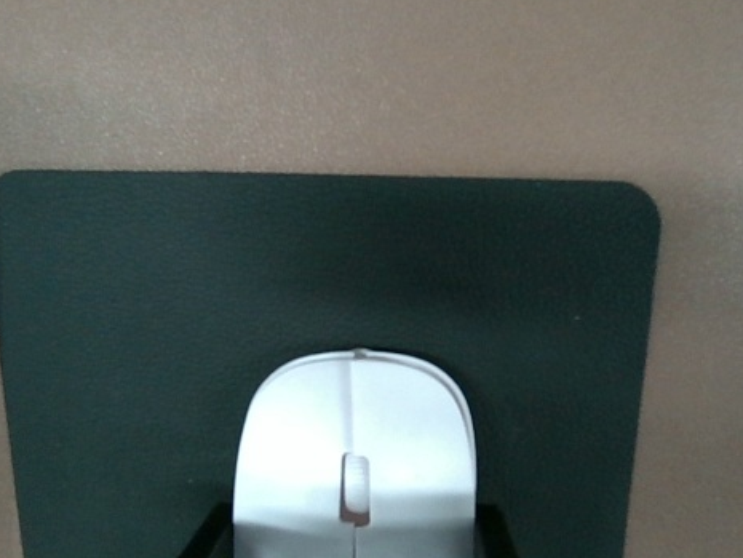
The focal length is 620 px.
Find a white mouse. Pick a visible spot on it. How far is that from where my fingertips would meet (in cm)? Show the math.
Where the fingertips would meet: at (356, 556), depth ~ 16.4 cm
White mouse: at (355, 454), depth ~ 13.9 cm
Ahead = object depth - fingertip depth = 13.9 - 16.4 = -2.5 cm
Right of the fingertips ~ 0.1 cm
Down from the fingertips ~ -3.2 cm
Straight-line distance = sqrt(ahead**2 + right**2 + down**2) = sqrt((-2.5)**2 + 0.1**2 + (-3.2)**2) = 4.1 cm
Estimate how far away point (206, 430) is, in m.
0.161
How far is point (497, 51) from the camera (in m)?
0.141
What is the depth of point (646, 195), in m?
0.147
